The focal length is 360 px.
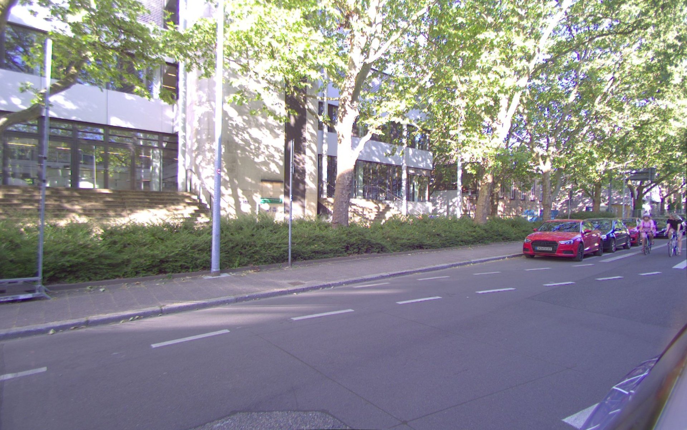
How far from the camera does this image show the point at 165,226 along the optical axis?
29.8 ft

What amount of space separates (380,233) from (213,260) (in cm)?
608

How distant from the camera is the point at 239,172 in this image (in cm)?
1696

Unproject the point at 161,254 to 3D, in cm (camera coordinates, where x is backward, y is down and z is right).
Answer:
(-759, 89, -378)

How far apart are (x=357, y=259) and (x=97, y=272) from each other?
255 inches

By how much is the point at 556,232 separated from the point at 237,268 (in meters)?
10.8

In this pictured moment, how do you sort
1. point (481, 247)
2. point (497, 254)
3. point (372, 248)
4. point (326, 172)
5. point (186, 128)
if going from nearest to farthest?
point (372, 248)
point (497, 254)
point (481, 247)
point (186, 128)
point (326, 172)

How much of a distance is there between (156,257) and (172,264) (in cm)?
37

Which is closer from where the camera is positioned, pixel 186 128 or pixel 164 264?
pixel 164 264

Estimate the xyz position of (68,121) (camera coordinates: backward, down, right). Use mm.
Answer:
(-16849, -4087, -12810)

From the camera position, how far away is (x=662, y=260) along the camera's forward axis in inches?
465

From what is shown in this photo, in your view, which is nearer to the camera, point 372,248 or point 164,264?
point 164,264

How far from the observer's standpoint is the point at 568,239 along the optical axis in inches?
475

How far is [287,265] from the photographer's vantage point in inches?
363

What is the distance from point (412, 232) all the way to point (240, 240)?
6820mm

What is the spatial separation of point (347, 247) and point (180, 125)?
1015 centimetres

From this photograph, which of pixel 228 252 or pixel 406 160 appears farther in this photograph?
pixel 406 160

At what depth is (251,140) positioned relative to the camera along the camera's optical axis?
17308 mm

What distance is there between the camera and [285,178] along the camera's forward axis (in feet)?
61.2

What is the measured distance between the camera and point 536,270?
9.78 metres

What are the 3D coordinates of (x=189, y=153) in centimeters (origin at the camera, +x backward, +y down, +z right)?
(-1714, -264, -722)

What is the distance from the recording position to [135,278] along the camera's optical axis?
7107 millimetres

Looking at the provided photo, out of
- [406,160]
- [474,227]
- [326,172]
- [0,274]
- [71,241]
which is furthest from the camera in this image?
[406,160]
